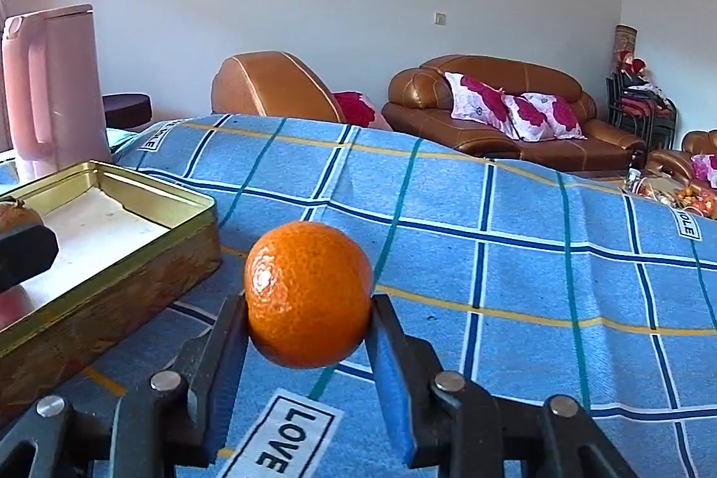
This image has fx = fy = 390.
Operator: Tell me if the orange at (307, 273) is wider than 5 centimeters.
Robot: No
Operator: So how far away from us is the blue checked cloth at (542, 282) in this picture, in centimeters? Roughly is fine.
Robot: 26 centimeters or so.
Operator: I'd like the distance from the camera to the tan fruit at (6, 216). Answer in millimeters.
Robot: Estimated at 113 millimeters.
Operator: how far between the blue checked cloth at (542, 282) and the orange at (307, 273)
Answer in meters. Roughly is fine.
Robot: Straight line: 0.25 meters.
